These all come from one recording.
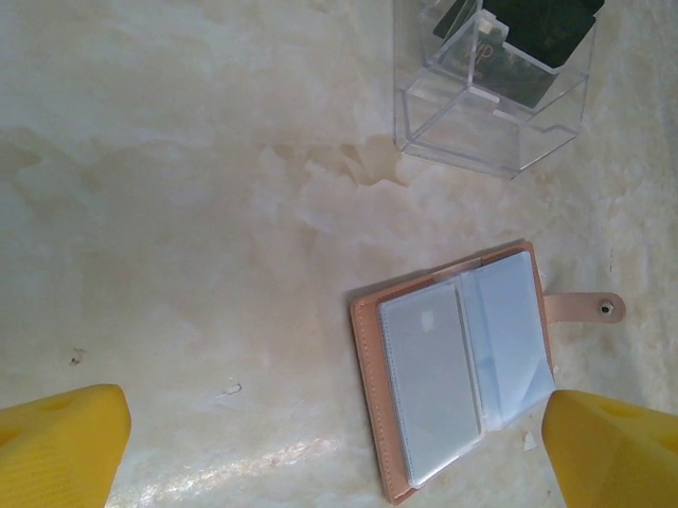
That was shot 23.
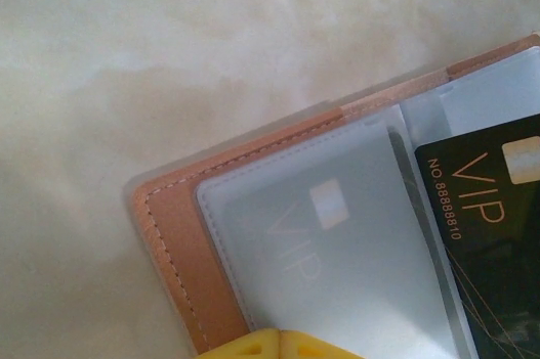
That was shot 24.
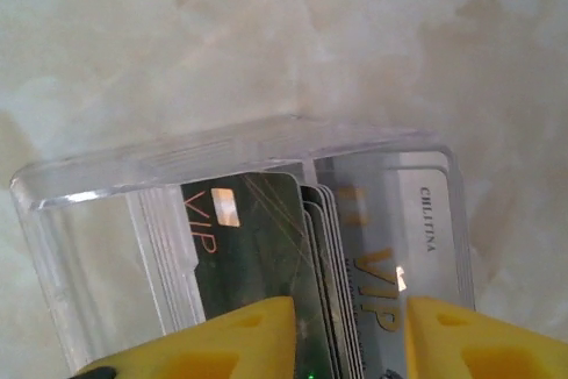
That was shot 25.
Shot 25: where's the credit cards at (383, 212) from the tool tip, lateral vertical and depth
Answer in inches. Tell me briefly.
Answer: Approximately 0.4 inches right, 0.1 inches up and 1.4 inches forward.
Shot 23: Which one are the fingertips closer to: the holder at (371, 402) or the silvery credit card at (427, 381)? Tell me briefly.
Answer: closer: the holder
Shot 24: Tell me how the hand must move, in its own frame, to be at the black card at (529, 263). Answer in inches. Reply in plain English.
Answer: 2.6 inches right, 0.5 inches up and 0.7 inches forward in the gripper frame.
